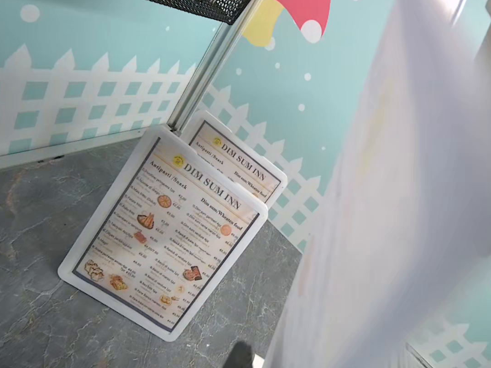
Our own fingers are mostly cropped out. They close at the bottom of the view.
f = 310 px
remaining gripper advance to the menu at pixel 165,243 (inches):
9.6
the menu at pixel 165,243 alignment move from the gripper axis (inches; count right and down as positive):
[-5.9, 5.6]
